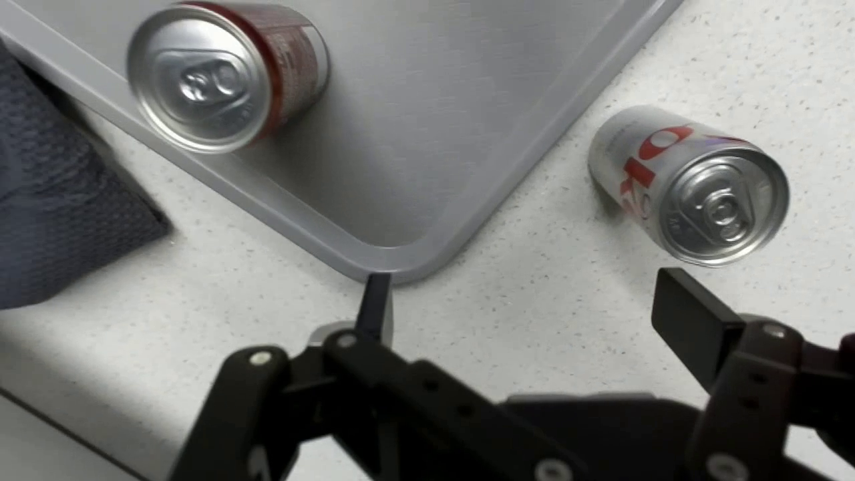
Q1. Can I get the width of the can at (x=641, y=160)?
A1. 5.6 centimeters or so.

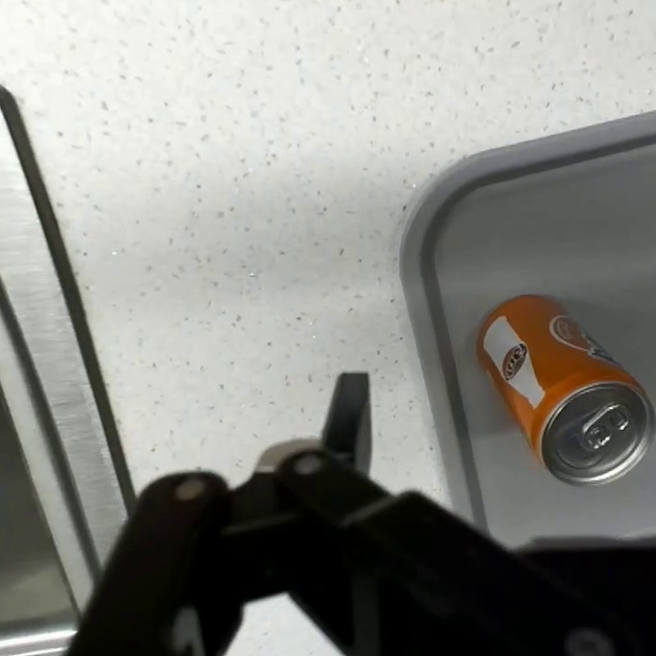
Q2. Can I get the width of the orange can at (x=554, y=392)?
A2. 5.2 centimeters or so.

